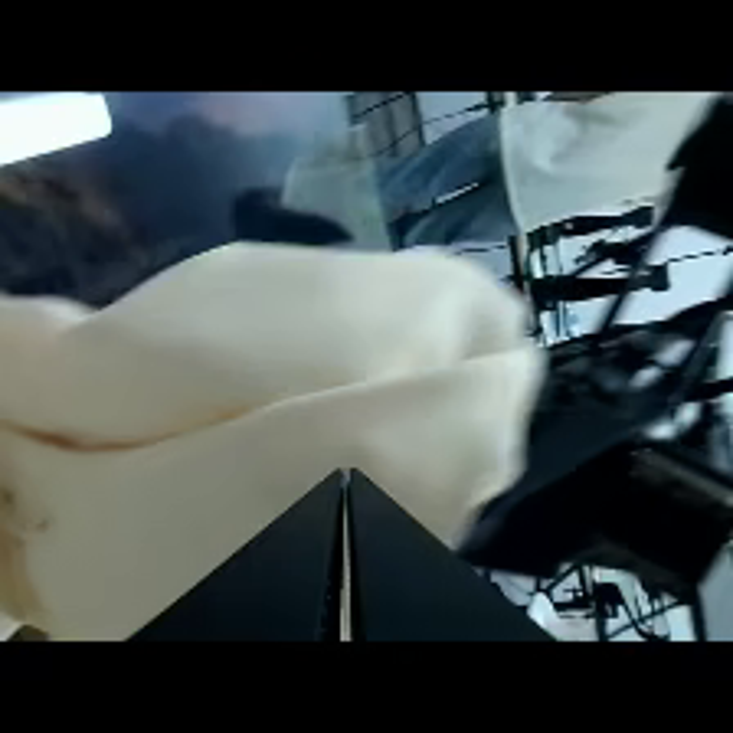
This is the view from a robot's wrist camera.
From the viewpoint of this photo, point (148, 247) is 51 cm away.
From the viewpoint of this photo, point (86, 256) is 45 cm away.
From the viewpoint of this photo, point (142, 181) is 51 cm away.
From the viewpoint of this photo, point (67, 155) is 45 cm away.
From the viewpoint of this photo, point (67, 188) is 44 cm away.
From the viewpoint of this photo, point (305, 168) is 78 cm away.
